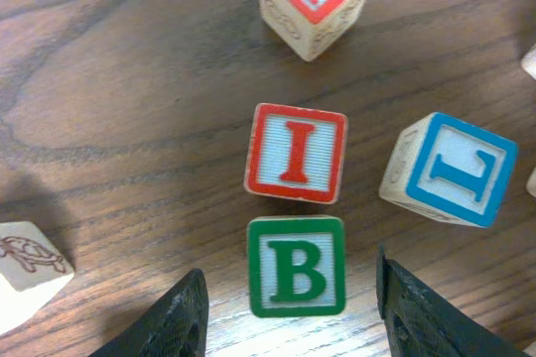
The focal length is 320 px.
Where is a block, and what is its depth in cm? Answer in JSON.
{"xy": [299, 135], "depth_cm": 10.4}
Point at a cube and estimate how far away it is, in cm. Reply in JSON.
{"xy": [294, 243], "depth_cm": 10.0}
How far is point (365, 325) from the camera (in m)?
0.128
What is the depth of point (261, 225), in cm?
10.1
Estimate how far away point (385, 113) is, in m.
0.135
